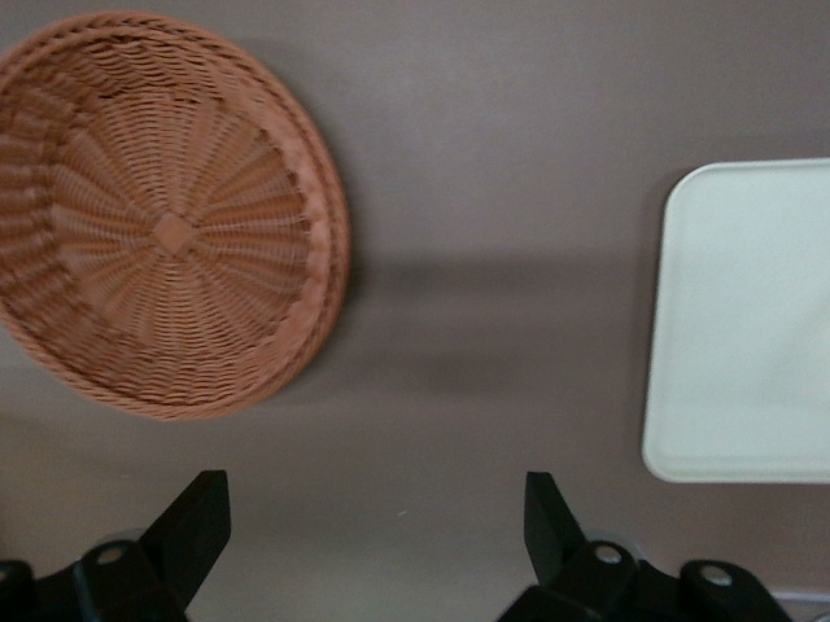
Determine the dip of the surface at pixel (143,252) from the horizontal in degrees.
1

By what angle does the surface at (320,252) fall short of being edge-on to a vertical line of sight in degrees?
37

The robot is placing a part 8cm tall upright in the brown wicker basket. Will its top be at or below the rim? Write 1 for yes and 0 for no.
0

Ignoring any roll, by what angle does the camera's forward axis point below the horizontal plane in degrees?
74

